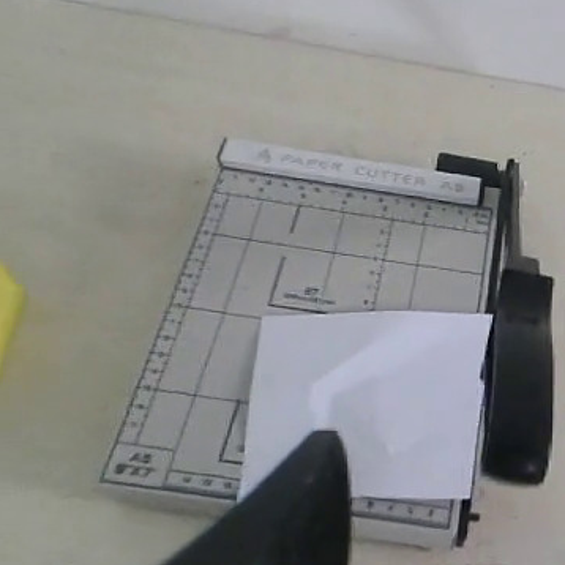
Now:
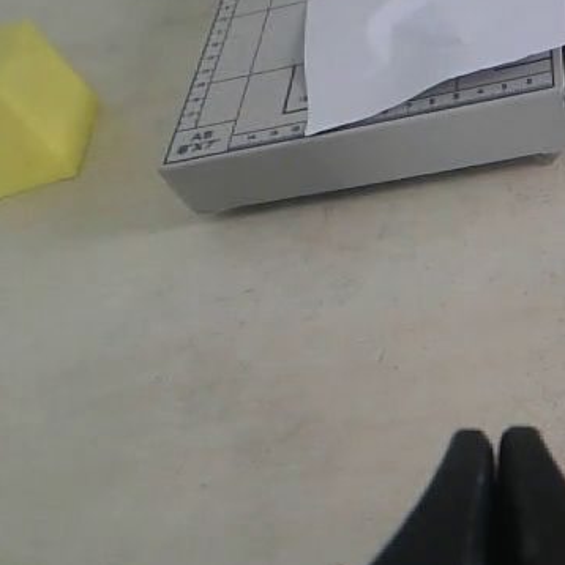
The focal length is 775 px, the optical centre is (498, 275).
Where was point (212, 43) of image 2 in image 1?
[163, 334]
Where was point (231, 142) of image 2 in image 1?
[167, 479]
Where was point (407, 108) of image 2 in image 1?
hidden
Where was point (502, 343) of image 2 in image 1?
out of view
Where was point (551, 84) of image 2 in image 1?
[447, 525]
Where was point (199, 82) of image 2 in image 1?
[146, 384]
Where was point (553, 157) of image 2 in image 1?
[431, 547]
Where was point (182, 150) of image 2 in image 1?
[119, 470]
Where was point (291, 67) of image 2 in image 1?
[235, 401]
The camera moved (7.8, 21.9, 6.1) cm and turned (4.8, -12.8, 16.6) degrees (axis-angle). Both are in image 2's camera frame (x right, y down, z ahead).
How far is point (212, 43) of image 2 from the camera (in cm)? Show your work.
In image 1: (163, 334)
Lens distortion: small
With the camera's turn undone = (163, 334) rotated by (-4.8, 12.8, -16.6) degrees = (386, 458)
Parallax in y = 458 - 43 = 415 px
Pixels from centre = 458 - 275 = 183 px
Depth = (focal length · move down - pixels from centre · move ahead) / parallax = (775 · 21.9 - 183 · 6.1) / 415 = (16972.5 - 1116.3) / 415 = 15856.2 / 415 = 38.2 cm
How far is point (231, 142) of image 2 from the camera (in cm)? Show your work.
In image 1: (167, 479)
Lens distortion: small
With the camera's turn undone = (167, 479) rotated by (-4.8, 12.8, -16.6) degrees = (425, 596)
Parallax in y = 596 - 142 = 454 px
Pixels from centre = 596 - 275 = 321 px
Depth = (focal length · move down - pixels from centre · move ahead) / parallax = (775 · 21.9 - 321 · 6.1) / 454 = (16972.5 - 1958.1) / 454 = 15014.4 / 454 = 33.1 cm
